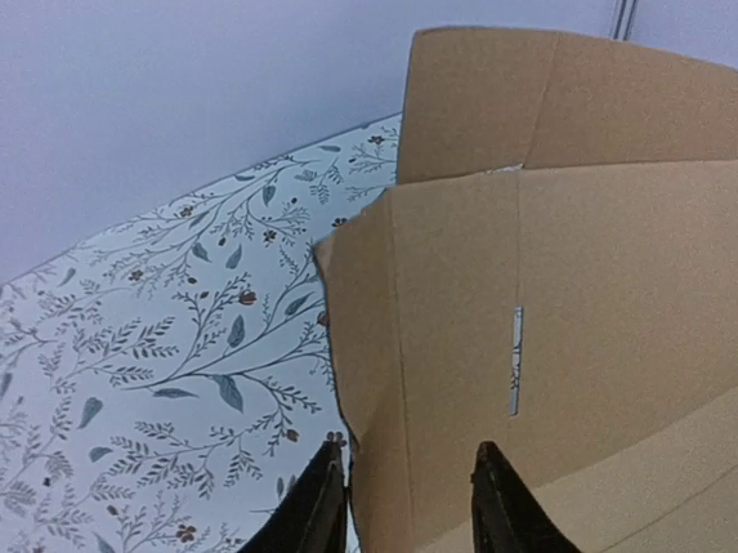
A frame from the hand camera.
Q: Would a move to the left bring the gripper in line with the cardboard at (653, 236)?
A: no
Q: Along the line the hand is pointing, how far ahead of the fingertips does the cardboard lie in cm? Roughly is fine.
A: Estimated 12 centimetres.
